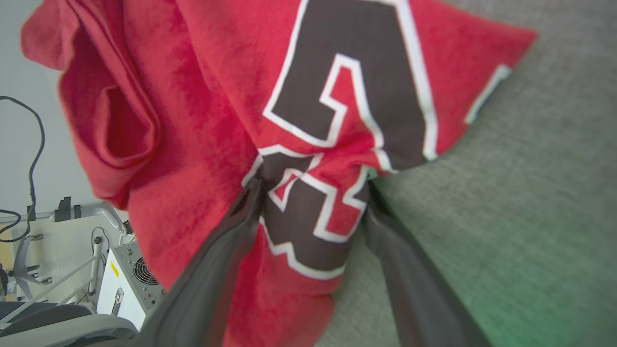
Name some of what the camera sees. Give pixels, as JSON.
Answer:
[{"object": "fan", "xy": [146, 273]}, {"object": "lettered red cloth", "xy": [207, 96]}]

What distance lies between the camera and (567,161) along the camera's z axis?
52 mm
